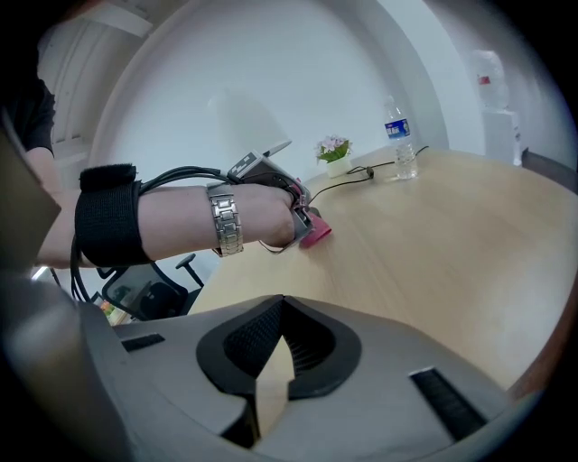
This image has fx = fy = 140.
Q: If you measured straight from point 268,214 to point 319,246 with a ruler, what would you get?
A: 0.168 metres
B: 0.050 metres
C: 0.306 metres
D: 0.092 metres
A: A
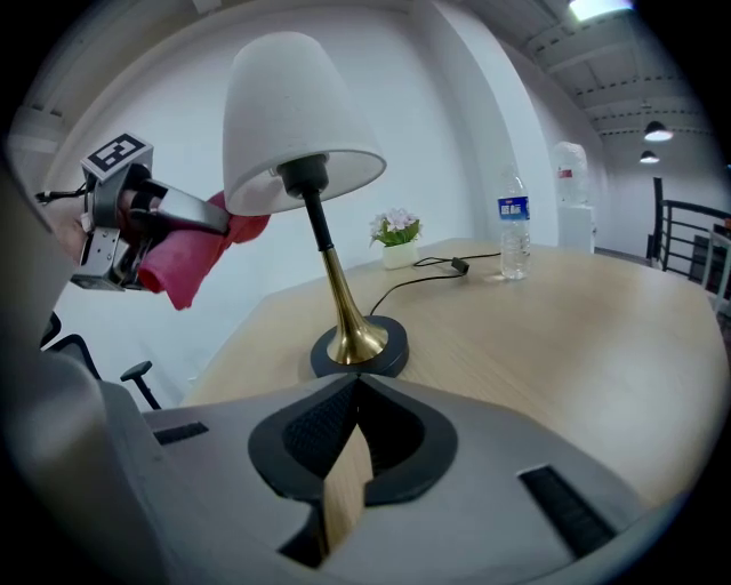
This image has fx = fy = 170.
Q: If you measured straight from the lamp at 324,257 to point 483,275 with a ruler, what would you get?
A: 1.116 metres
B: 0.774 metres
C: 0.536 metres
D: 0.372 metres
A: D
